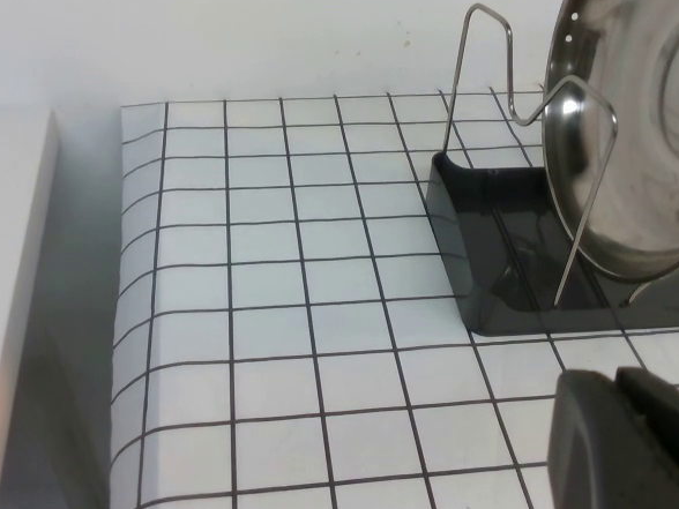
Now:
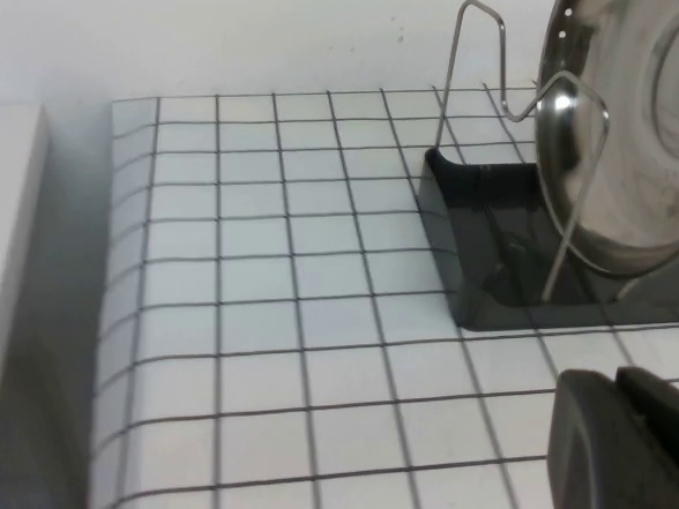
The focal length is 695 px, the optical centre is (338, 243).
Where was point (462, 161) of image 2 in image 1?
[470, 165]
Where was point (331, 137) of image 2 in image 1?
[339, 142]
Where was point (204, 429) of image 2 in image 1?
[221, 436]
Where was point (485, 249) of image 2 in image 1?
[495, 254]
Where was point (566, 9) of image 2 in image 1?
[572, 14]
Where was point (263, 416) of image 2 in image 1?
[278, 421]
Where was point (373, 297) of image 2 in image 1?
[384, 302]
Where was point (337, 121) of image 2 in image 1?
[345, 126]
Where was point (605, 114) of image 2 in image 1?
[613, 118]
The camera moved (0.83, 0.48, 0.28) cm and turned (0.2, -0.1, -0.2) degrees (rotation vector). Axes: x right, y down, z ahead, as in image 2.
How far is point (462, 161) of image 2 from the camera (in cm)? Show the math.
Match in image 1: (470, 165)
Lens distortion: small
With the camera's turn undone = (470, 165) rotated by (-0.2, 0.1, 0.2) degrees = (471, 168)
Disparity in x = 471 - 462 = 9 px, too small to triangulate
Depth by eye ≈ 55.1 cm
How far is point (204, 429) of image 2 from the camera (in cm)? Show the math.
Match in image 1: (221, 436)
Lens distortion: small
With the camera's turn undone = (221, 436) rotated by (-0.2, 0.1, 0.2) degrees = (221, 438)
Disparity in x = 221 - 204 = 17 px
Pixels from centre = 221 - 338 = -117 px
Depth = (focal length × move right - pixels from centre × move ahead) / disparity = (695 × 0.83 - (-117) × 0.28) / 17 = (576.85 - (-32.76)) / 17 = 609.61 / 17 = 35.9 cm
